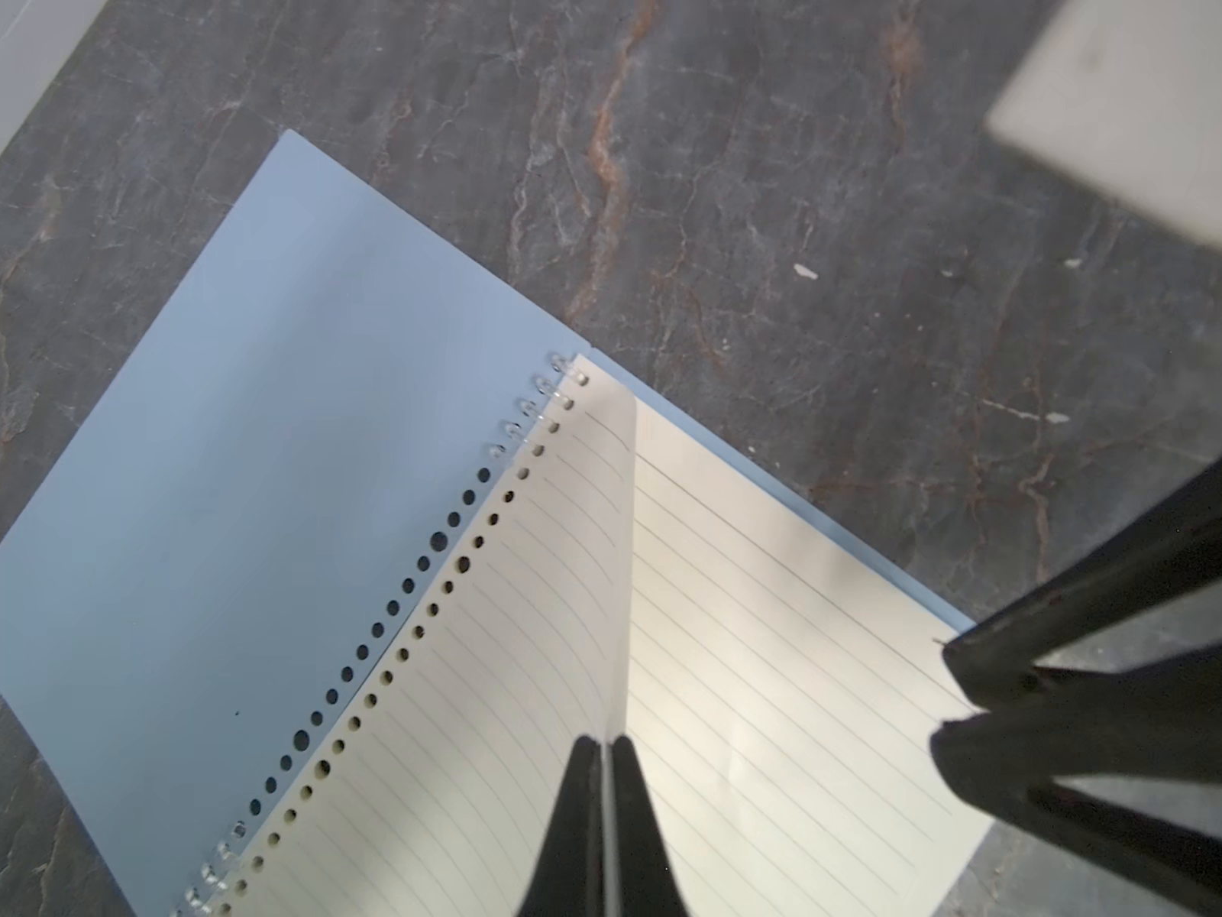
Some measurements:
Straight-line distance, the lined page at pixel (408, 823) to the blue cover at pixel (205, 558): 13.1 cm.
